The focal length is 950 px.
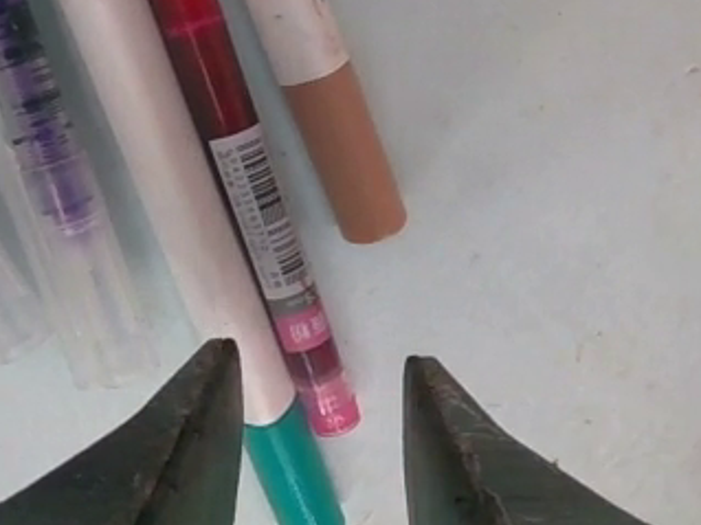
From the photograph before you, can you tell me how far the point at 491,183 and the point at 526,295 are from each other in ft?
0.078

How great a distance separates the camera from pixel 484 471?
0.096m

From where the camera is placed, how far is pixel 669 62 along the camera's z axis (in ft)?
0.587

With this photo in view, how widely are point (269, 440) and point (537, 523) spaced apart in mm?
98

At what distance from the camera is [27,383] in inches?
6.50

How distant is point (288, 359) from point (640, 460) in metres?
0.082

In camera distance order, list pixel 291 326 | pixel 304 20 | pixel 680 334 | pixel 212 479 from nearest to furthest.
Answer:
pixel 212 479 → pixel 304 20 → pixel 291 326 → pixel 680 334

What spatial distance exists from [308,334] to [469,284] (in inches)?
1.31

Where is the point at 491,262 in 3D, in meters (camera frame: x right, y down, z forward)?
(0.027, 0.000, 0.181)

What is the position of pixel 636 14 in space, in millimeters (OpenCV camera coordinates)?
(52, -46, 175)

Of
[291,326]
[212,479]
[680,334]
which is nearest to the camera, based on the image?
[212,479]

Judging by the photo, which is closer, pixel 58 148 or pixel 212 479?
pixel 212 479

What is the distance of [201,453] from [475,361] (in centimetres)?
8.9

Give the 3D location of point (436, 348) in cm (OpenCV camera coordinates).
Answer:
(1.6, 1.7, 18.2)

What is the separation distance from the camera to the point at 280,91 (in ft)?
0.529

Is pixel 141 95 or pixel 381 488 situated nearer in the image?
pixel 141 95

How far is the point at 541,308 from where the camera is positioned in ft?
0.610

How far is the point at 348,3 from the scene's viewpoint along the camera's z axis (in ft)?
0.530

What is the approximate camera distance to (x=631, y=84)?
0.178 metres

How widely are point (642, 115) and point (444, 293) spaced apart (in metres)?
0.051

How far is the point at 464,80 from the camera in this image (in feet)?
0.559

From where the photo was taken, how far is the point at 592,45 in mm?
174
